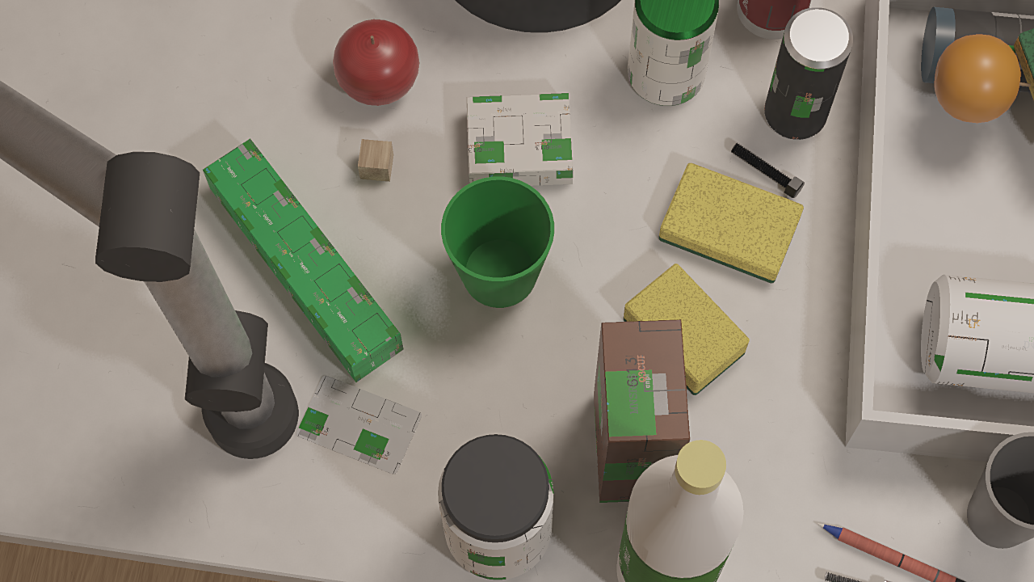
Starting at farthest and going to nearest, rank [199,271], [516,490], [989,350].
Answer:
[989,350]
[516,490]
[199,271]

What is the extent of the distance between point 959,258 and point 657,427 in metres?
0.36

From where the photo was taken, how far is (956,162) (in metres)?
1.49

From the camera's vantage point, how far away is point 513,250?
4.791ft

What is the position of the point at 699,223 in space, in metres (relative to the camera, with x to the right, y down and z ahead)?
(0.146, -0.054, 1.446)

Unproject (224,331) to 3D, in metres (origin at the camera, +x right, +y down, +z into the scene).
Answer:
(-0.194, 0.026, 1.193)

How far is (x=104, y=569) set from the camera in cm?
231.4

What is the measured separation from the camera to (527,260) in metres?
1.46

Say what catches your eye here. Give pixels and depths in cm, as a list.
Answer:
- box (520, 138): 146.8 cm
- bottle (681, 519): 114.9 cm

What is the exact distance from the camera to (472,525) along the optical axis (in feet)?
4.11

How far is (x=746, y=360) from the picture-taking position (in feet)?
4.69

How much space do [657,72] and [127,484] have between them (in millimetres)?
532

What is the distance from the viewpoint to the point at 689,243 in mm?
1446

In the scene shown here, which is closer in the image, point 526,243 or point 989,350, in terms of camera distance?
point 989,350

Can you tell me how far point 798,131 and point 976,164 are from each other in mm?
150

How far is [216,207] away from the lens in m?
1.48

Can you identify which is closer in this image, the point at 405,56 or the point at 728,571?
the point at 728,571

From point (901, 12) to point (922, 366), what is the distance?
1.059ft
